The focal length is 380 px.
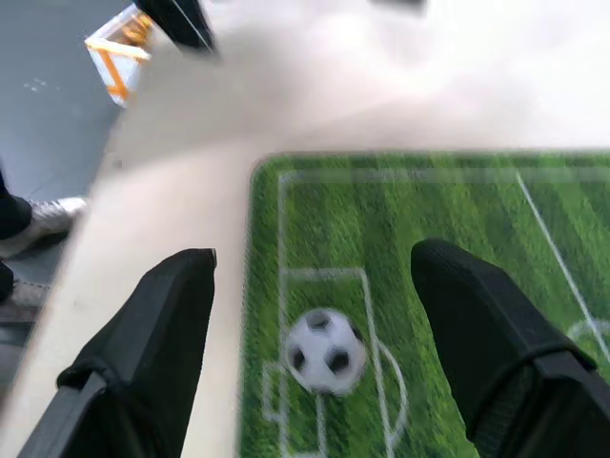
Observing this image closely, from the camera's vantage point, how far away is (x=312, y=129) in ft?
0.66

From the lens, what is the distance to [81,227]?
0.531ft

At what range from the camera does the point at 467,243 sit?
0.16 meters

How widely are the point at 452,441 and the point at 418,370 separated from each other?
23mm

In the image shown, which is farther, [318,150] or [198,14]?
[318,150]

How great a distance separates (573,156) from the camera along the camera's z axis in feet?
0.61

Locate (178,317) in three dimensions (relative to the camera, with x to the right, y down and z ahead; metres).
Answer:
(-0.023, 0.017, 0.070)

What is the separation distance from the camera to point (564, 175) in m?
0.18

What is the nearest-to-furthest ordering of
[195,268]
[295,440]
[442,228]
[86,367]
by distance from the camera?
[86,367] < [195,268] < [295,440] < [442,228]

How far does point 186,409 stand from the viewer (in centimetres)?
7.3

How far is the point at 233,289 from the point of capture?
14.9cm

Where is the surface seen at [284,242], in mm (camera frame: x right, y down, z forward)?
(-7, 6, 160)

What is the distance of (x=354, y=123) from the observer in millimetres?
203

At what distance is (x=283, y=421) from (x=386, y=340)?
0.148 ft

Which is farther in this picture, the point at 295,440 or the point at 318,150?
the point at 318,150

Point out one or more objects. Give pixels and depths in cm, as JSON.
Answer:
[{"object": "ball", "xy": [326, 350], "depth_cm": 12.1}]

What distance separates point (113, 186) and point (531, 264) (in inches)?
7.38
